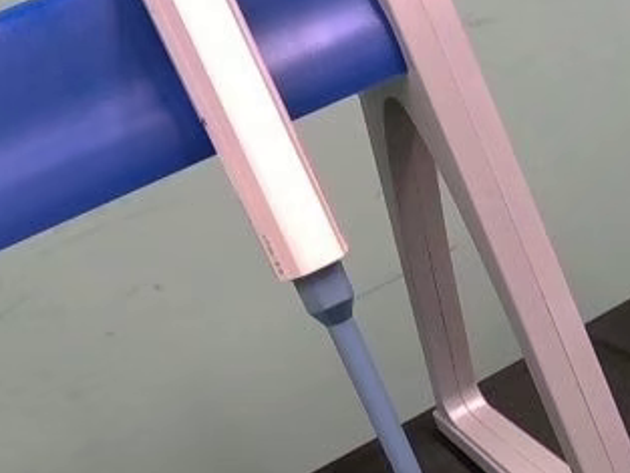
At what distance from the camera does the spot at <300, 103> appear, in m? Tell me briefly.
It's 0.266 metres away.
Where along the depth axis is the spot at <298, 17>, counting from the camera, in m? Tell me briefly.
It's about 0.269 metres away.
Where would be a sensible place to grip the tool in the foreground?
Around its wide, pale upper body
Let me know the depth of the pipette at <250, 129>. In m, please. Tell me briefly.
0.232 metres.
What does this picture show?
A pale, angular pipette-like tool with a narrow blue-grey lower end in front of a glossy blue bar and a metallic frame, with a pale green-grey background and a dark surface below.
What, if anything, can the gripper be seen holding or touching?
Nothing; no gripper fingers are visible
